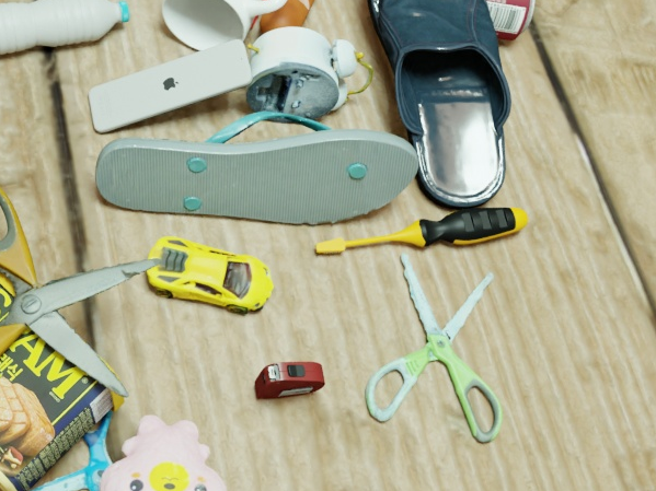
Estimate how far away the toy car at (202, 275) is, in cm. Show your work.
Edge pixels: (148, 258), (273, 289)
Real size across the line of sight ≈ 10.5 cm
Size in the image = √((273 - 148)² + (289 - 258)²) = 129 px
Focal length ≈ 1000 px
Distance from the camera = focal length × real size / size in the image = 1000 × 10.5 / 129 = 81.4 cm
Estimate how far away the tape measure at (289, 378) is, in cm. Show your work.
Edge pixels: (254, 383), (323, 374)
Real size across the line of sight ≈ 5.4 cm
Size in the image = √((323 - 254)² + (383 - 374)²) = 70 px
Distance from the camera = focal length × real size / size in the image = 1000 × 5.4 / 70 = 77.1 cm
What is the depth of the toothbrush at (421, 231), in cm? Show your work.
Edge pixels: (316, 253), (526, 212)
Real size across the line of sight ≈ 18.7 cm
Size in the image = √((526 - 316)² + (253 - 212)²) = 214 px
Distance from the camera = focal length × real size / size in the image = 1000 × 18.7 / 214 = 87.4 cm
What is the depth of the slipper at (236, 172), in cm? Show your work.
Edge pixels: (99, 152), (413, 179)
Real size across the line of sight ≈ 26.8 cm
Size in the image = √((413 - 99)² + (179 - 152)²) = 315 px
Distance from the camera = focal length × real size / size in the image = 1000 × 26.8 / 315 = 85.1 cm
